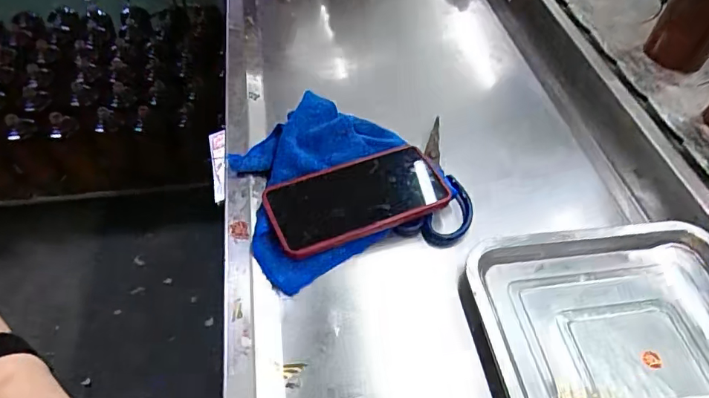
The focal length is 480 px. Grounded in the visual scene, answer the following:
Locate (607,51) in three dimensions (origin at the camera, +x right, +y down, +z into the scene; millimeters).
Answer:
(368, -214, 703)

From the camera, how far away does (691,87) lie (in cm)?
64.3

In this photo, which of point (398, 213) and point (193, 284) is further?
point (193, 284)

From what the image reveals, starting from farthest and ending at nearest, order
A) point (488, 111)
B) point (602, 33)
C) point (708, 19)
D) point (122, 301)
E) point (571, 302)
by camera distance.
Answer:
point (122, 301)
point (488, 111)
point (602, 33)
point (708, 19)
point (571, 302)

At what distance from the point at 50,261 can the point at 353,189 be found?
3.296 ft

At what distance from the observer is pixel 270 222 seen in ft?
1.444

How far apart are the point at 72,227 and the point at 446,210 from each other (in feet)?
3.346

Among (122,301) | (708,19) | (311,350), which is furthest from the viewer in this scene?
(122,301)

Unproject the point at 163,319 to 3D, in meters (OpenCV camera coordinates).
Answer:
(-0.446, 0.283, 1.133)

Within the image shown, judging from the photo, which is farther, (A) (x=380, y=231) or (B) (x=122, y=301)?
(B) (x=122, y=301)

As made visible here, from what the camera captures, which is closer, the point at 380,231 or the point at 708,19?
the point at 380,231

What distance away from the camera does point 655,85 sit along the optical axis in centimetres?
64.9

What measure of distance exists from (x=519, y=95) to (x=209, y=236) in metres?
0.773

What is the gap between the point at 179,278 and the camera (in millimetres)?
1167

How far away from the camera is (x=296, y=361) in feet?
1.217

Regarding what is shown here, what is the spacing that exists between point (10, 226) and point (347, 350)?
109.8 centimetres

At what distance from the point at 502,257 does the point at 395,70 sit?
0.985 metres

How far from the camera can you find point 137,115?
1122 millimetres

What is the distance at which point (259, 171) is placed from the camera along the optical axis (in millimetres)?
483

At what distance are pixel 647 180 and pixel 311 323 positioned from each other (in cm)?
44.8

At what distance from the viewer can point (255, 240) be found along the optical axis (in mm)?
431

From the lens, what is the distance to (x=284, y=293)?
1.335ft

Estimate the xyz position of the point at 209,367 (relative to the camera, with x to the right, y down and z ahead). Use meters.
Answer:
(-0.333, 0.386, 1.110)
